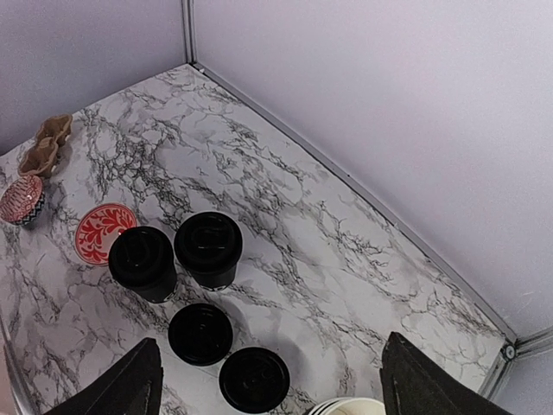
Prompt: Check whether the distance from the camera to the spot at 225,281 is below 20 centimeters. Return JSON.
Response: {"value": false}

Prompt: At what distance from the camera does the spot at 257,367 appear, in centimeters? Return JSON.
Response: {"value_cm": 35.1}

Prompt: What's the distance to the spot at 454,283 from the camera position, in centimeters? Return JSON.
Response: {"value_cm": 47.9}

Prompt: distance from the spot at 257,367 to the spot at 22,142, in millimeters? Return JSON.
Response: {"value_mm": 865}

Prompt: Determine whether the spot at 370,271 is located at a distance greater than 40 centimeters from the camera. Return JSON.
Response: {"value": true}

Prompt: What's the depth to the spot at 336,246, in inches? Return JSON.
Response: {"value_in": 20.1}

